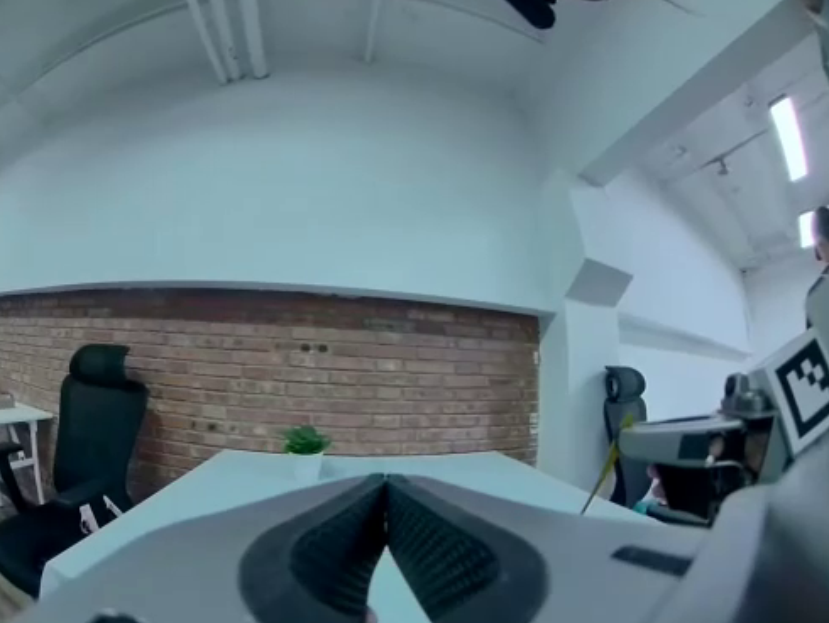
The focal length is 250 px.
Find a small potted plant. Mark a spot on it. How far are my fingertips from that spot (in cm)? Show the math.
Where the fingertips would meet: at (407, 467), depth ≈ 11.0 cm
Small potted plant: at (305, 442), depth ≈ 71.4 cm
Forward = object depth - fingertip depth = 71.4 - 11.0 = 60.4 cm
Right of the fingertips ≈ -25.8 cm
Down from the fingertips ≈ 22.1 cm
Total distance = sqrt(forward^2 + right^2 + down^2) = sqrt(60.4^2 + (-25.8)^2 + 22.1^2) = 69.3 cm
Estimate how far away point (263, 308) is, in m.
1.000
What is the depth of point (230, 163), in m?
0.907
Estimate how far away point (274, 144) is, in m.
0.950
